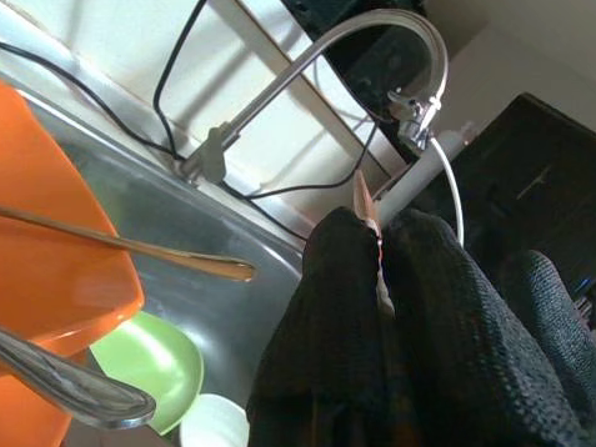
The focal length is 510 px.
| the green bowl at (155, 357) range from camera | 54.5 centimetres |
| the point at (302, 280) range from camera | 7.9 centimetres |
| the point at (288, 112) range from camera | 72.7 centimetres |
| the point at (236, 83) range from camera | 65.3 centimetres |
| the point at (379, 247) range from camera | 9.0 centimetres |
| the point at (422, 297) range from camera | 7.1 centimetres |
